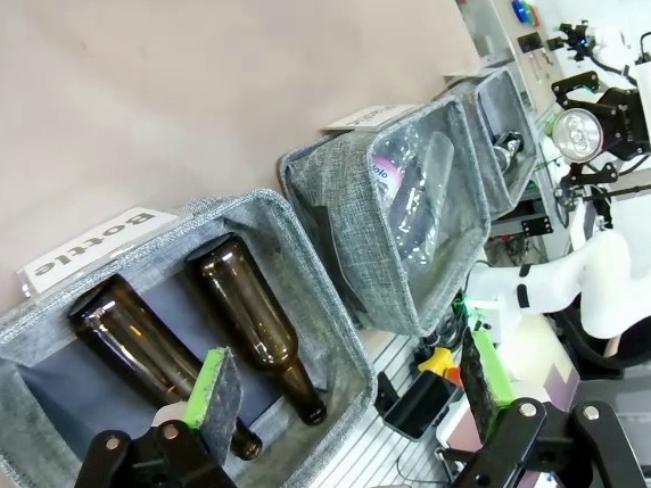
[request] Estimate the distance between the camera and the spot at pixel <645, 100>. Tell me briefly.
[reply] Maybe 26.2 cm.
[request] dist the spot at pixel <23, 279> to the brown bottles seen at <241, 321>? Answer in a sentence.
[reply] They're about 18.1 cm apart.
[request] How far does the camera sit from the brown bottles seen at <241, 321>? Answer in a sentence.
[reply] Its depth is about 33.4 cm.
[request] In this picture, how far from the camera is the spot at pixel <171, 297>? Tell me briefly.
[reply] Estimated at 32.9 cm.
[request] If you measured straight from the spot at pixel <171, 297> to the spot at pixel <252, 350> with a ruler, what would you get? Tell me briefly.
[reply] Roughly 8.3 cm in a straight line.
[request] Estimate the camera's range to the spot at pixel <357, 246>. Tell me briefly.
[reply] About 39.4 cm from the camera.
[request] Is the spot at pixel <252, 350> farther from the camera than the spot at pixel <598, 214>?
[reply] No
